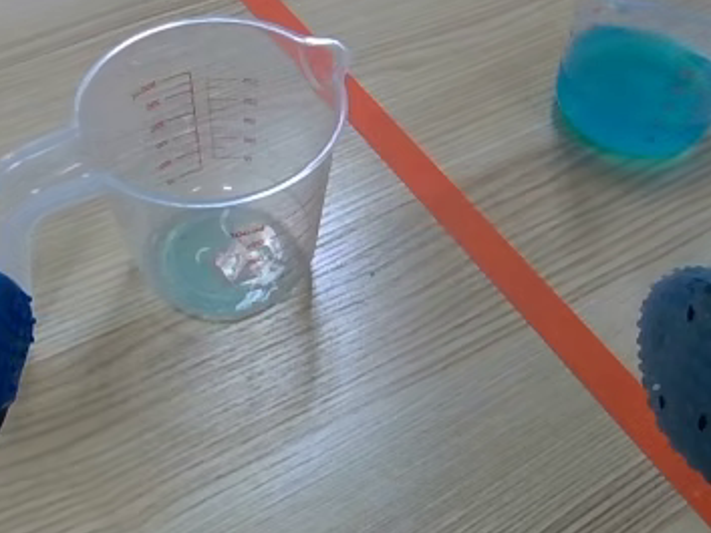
Work out how far pixel (190, 250) is from the camera's viewpoint. [m] Reply in plain English. Roughly 0.264 meters.
Work out how far pixel (196, 254) is from the camera's viewpoint. [m] Reply in plain English. Roughly 0.266 meters.
Work out how far pixel (569, 119) is from the camera's viewpoint. [m] Reply in plain English. Roughly 0.391 meters.
Work out how far pixel (69, 131) is from the camera's viewpoint. [m] Reply in plain English. Roughly 0.250 meters.
Work out how far pixel (137, 49) is from the camera's viewpoint. [m] Reply in plain English. Roughly 0.284 meters.
Work out how far pixel (109, 157) is from the camera's viewpoint. [m] Reply in plain English. Roughly 0.278 meters.
What distance is pixel (93, 242) from the camera at, in m? Reply in plain English. Roughly 0.329 meters from the viewpoint.
